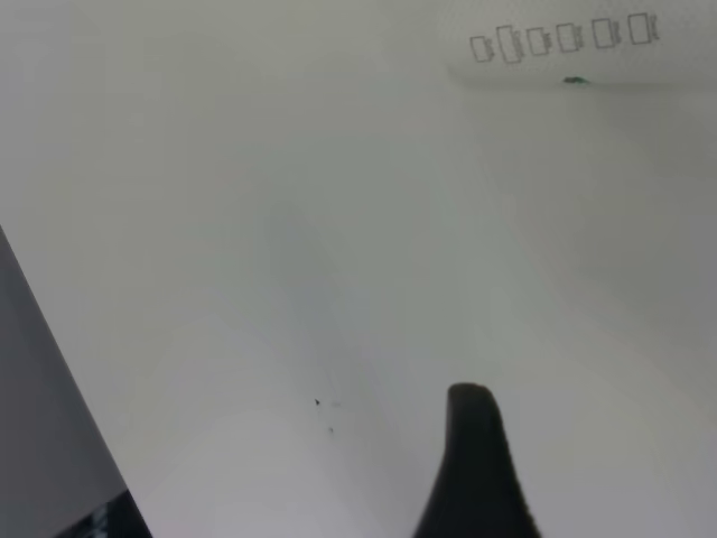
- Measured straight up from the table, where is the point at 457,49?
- 0.0 centimetres.
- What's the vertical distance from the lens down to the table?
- 37.2 centimetres.
